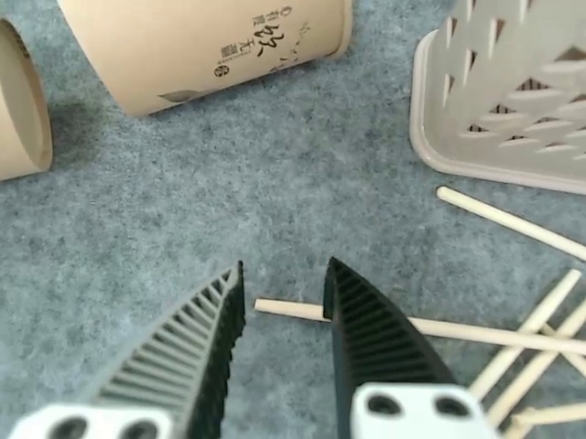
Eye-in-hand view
What's the camera's distance to the spot at x=369, y=296 in mm? Roughly is fine.
119 mm
What is the true 3D distance from the chopstick at x=275, y=308 to the spot at x=255, y=193 in mm? Roughly is fine.
53 mm
Judging by depth only, is the chopstick at x=275, y=308 nearer to the viewer than the spot at x=53, y=52?
yes
What's the range from the camera to the spot at x=526, y=405 in mm? Roughly is fine.
159 mm
Tell me the distance between the camera and the spot at x=255, y=193. Use mm. Roughly is fine.
186 mm
